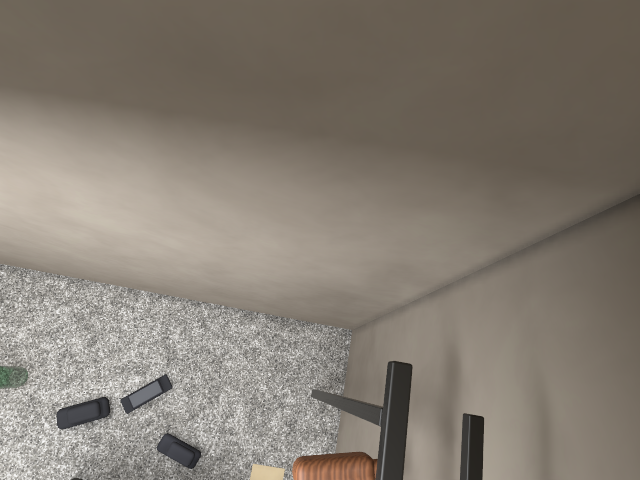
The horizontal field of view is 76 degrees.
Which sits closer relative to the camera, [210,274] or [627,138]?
[627,138]

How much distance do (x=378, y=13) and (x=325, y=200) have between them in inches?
20.06

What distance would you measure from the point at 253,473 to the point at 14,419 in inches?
56.87

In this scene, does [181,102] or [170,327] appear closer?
[181,102]

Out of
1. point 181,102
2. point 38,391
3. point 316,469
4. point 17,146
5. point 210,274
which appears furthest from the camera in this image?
point 38,391

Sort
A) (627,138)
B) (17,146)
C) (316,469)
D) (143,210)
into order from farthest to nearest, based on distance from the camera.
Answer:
1. (316,469)
2. (143,210)
3. (17,146)
4. (627,138)

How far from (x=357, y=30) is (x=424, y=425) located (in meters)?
1.277

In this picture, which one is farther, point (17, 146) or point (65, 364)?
point (65, 364)

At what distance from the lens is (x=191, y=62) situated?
0.579 m

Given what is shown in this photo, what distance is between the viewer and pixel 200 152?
32.29 inches

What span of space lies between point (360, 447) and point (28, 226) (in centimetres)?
180.5

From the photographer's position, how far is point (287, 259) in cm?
144.6

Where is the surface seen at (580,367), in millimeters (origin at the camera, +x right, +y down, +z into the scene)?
(481, 235, 752)

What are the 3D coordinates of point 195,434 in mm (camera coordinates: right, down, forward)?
(-767, 1198, 2512)

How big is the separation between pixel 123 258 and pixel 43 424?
1354 millimetres

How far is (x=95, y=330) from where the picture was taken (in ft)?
8.577

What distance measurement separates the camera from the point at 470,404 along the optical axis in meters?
1.105

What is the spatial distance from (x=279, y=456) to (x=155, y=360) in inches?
38.97

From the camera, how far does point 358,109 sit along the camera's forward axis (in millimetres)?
615

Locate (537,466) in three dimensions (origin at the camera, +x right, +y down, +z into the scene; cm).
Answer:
(43.2, 45.0, 80.9)

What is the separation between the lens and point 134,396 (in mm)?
2489

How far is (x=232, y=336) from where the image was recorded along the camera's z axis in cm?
272.3

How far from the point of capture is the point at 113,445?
2.433 meters
